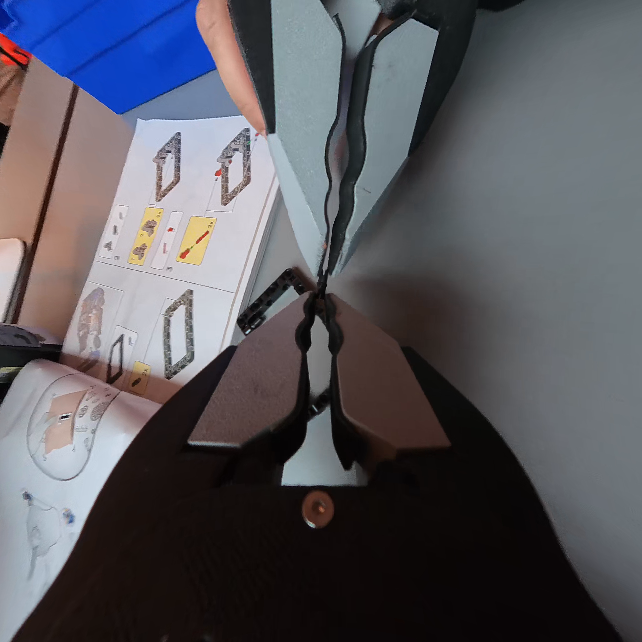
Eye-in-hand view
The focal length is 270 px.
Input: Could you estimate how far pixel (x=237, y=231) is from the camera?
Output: 212 millimeters
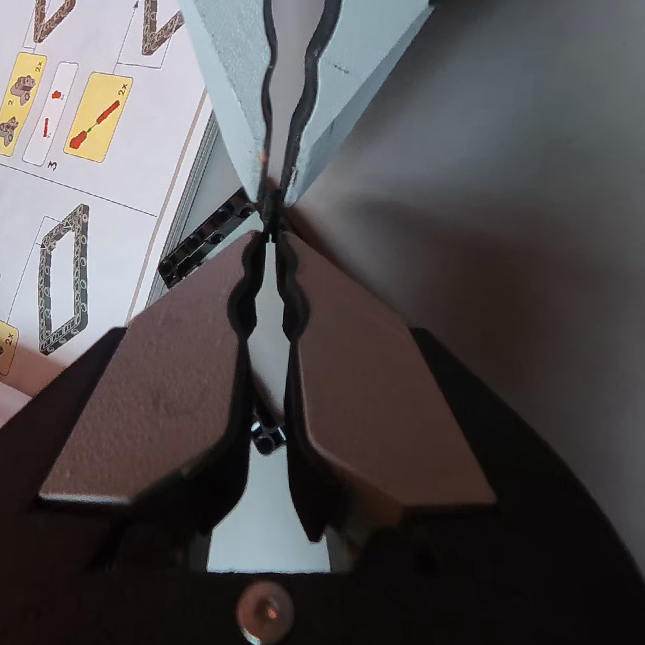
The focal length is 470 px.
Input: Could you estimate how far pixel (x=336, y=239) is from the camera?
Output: 169 millimeters
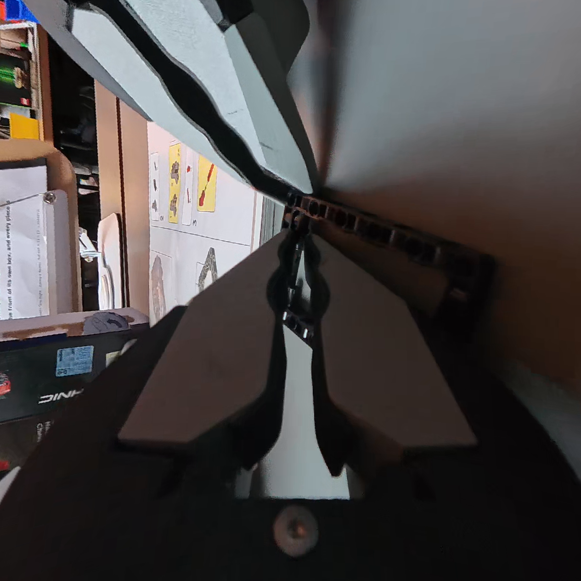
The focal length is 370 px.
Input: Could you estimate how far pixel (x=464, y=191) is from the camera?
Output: 97 millimeters
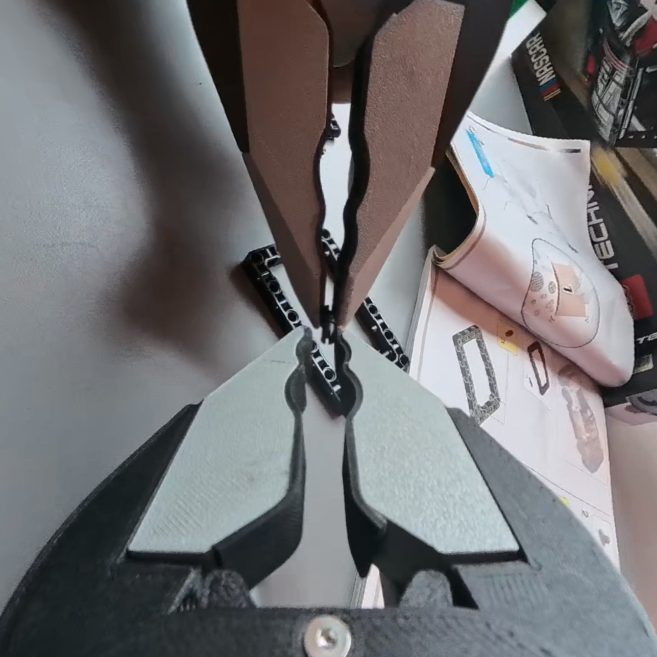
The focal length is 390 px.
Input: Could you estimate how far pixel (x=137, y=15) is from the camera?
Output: 220 millimeters
